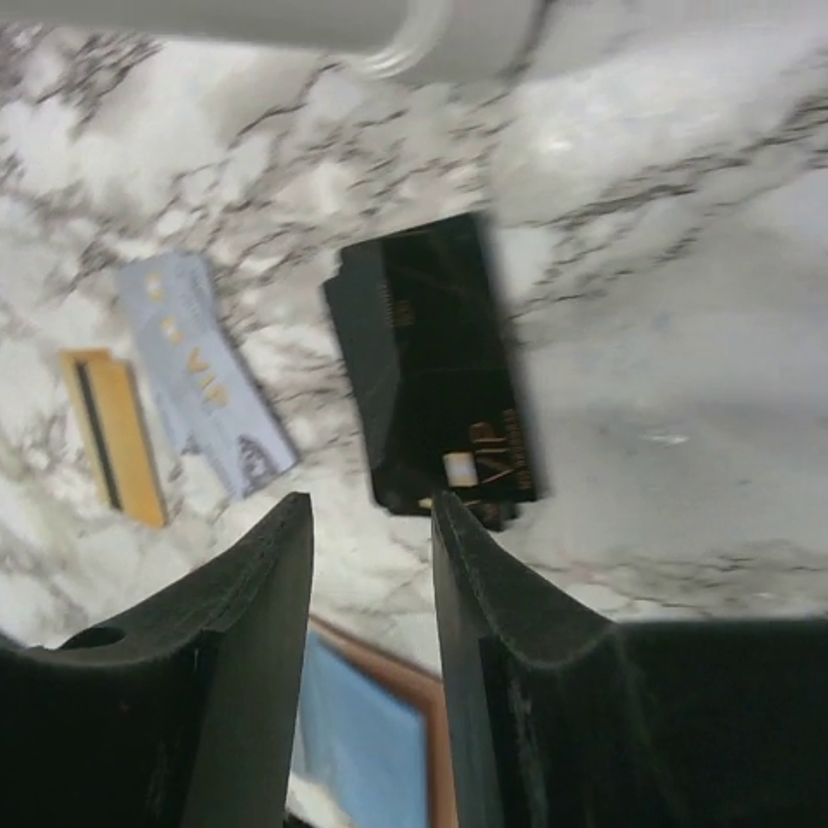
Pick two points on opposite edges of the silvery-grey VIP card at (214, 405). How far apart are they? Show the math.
Physical span ≈ 10.4 cm
Endpoints: (146, 261), (254, 491)
Span in the image = √((254 - 146)² + (491 - 261)²) = 254 px
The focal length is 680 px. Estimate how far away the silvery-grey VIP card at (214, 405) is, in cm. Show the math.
Distance from the camera = focal length × physical span / span in the image = 680 × 10.4 / 254 = 27.8 cm
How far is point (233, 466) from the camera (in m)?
0.29
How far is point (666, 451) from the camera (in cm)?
17.5
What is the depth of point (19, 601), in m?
0.53
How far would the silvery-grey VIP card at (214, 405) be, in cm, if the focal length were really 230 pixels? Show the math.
Distance from the camera = focal length × physical span / span in the image = 230 × 10.4 / 254 = 9.4 cm
